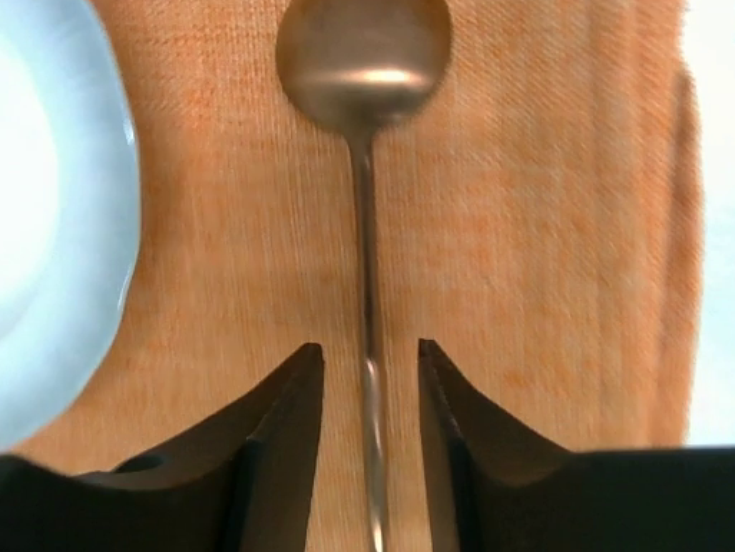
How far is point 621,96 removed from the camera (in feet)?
0.468

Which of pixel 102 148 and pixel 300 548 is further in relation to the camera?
pixel 102 148

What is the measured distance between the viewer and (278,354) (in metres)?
0.186

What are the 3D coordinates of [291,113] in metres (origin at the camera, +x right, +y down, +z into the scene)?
(-0.022, -0.047, 0.167)

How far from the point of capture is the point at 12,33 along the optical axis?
15.1 centimetres

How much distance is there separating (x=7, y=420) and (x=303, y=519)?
0.119m

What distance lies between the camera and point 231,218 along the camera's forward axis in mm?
178

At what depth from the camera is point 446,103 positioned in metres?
0.158

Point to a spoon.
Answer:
(366,46)

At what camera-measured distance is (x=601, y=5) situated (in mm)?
138

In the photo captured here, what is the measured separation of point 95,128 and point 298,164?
0.179ft

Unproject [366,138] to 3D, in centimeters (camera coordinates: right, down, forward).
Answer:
(0.0, -3.9, 16.3)

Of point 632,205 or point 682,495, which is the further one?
point 632,205

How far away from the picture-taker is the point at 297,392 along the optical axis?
0.105 metres

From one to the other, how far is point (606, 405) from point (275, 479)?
114 mm

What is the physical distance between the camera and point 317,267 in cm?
17.7

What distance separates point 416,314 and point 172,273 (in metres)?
0.080

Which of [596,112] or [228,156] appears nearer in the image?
[596,112]
